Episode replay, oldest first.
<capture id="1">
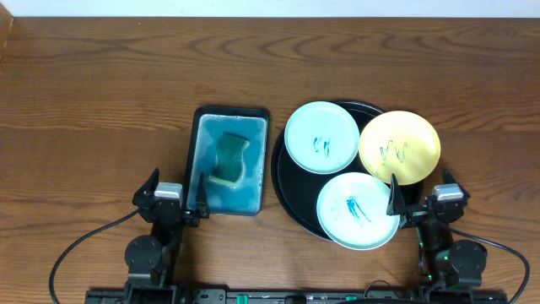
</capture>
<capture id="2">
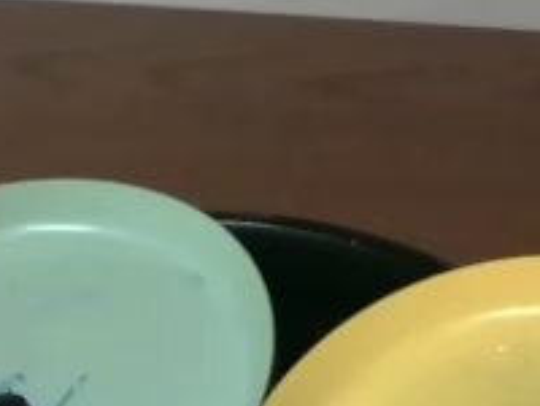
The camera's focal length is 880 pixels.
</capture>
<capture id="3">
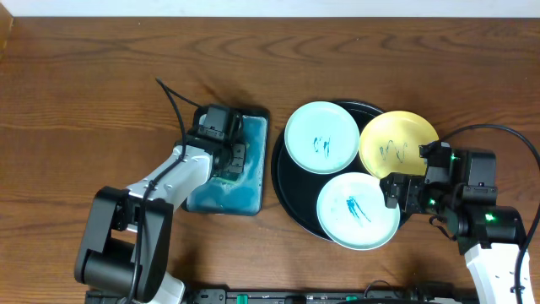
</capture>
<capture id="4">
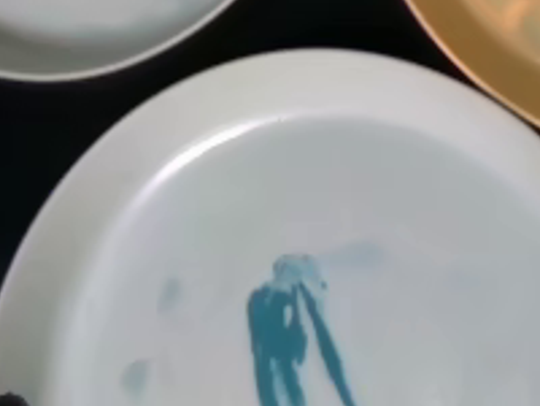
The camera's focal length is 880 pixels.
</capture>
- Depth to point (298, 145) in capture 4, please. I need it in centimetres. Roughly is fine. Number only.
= 24
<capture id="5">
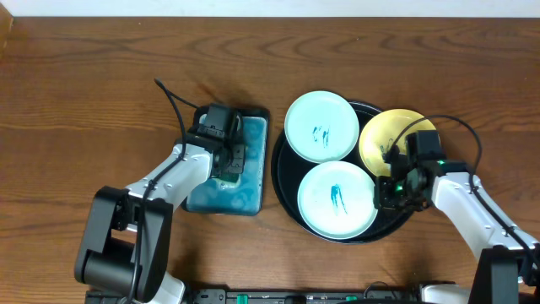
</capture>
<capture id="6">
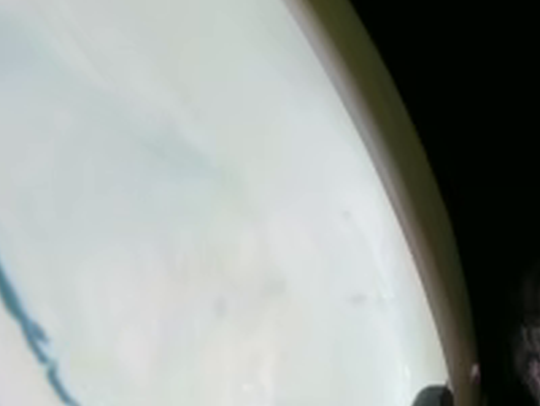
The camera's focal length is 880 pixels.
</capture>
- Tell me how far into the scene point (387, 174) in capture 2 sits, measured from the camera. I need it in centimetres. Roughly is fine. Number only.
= 44
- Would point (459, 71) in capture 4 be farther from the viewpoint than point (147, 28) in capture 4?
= Nope.
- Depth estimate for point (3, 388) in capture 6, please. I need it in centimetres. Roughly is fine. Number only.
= 15
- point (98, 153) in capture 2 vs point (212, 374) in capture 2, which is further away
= point (98, 153) in capture 2
